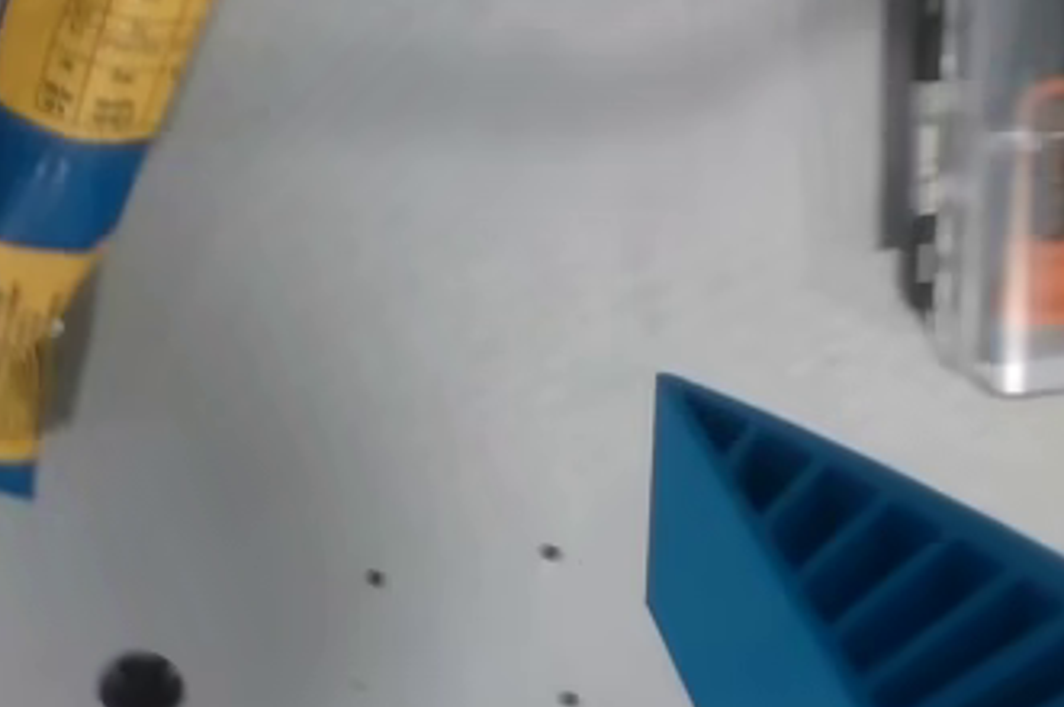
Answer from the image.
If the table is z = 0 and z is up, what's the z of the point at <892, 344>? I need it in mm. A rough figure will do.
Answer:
0 mm
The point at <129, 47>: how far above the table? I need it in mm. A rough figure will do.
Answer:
35 mm
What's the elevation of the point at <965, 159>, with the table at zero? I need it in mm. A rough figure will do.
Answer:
16 mm
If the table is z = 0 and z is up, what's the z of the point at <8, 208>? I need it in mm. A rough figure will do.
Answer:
34 mm
